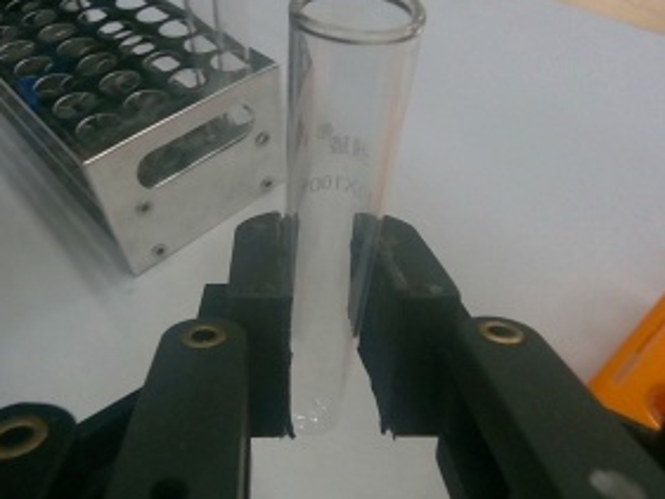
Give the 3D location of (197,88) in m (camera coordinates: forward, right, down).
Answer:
(0.227, -0.061, -0.072)

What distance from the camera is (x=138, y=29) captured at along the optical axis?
260mm

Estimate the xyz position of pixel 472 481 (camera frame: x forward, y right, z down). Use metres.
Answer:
(0.071, 0.019, 0.032)

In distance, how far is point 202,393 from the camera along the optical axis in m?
0.06

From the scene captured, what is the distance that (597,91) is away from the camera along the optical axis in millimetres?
345

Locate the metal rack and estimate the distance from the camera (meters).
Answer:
(102, 86), 0.229 meters

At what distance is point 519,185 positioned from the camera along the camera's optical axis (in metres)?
0.29

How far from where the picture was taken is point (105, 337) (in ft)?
0.75

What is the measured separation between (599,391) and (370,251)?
0.12 meters

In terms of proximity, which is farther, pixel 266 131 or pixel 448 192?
pixel 448 192

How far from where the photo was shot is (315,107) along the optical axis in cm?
6.7

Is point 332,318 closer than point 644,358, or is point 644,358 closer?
point 332,318

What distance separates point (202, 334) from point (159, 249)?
0.624ft

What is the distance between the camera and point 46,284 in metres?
0.25

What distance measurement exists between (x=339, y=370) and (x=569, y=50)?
0.36 meters

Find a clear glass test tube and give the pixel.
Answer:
(346, 192)

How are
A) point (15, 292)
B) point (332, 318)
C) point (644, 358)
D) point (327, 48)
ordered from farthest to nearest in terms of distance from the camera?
point (15, 292) → point (644, 358) → point (332, 318) → point (327, 48)

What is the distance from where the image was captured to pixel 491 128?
0.32m

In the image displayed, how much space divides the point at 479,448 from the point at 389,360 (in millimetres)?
19
